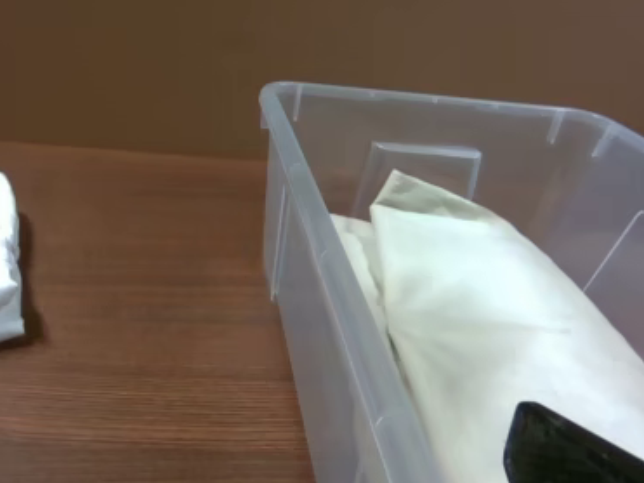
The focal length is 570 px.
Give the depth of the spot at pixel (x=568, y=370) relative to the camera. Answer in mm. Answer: 333 mm
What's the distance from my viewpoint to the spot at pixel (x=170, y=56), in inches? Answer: 20.5 in
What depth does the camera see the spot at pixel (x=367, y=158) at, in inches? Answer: 17.4 in
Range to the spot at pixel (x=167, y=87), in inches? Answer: 21.2 in
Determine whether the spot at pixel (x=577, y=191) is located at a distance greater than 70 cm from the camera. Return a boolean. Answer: false
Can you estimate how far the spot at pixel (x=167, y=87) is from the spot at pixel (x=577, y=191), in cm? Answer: 37.3 cm
